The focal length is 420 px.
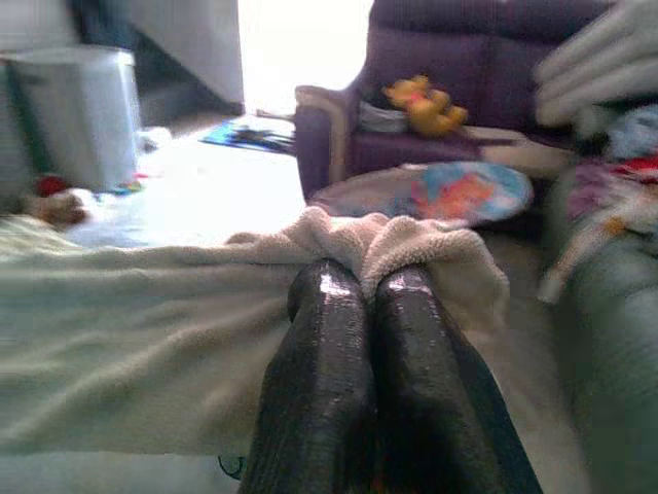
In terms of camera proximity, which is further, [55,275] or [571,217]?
[571,217]

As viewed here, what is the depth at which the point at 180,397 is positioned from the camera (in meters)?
0.095

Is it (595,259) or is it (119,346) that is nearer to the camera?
(119,346)

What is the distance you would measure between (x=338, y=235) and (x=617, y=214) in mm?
1039

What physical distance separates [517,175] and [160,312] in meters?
1.305

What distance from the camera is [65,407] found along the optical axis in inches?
3.70

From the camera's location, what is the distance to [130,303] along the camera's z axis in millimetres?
119

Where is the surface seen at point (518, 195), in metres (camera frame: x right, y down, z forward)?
(0.536, -0.137, 1.179)

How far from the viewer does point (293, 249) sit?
11.2cm

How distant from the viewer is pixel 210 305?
0.380 ft

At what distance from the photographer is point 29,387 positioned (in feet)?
0.335

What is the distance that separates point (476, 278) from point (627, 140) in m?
1.216

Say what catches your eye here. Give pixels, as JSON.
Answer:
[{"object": "yellow soft toy", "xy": [424, 106]}, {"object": "purple armchair", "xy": [452, 62]}, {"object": "grey bin", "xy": [77, 108]}]

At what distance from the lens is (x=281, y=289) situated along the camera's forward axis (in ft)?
0.378

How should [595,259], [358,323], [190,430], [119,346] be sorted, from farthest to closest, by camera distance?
[595,259] > [119,346] > [190,430] > [358,323]

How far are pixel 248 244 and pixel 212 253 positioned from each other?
11 mm

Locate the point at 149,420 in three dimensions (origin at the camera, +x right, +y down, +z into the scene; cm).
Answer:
(-3.9, 3.9, 9.1)

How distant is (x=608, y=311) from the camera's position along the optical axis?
32.76 inches
